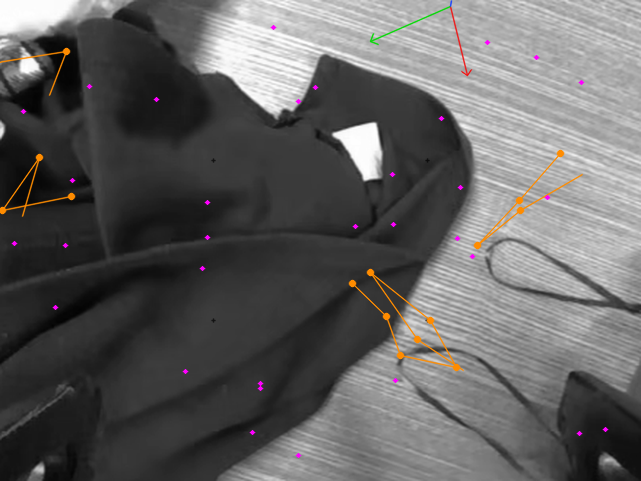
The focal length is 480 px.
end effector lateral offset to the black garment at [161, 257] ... 0.061 m to the left
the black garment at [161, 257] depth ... 0.170 m
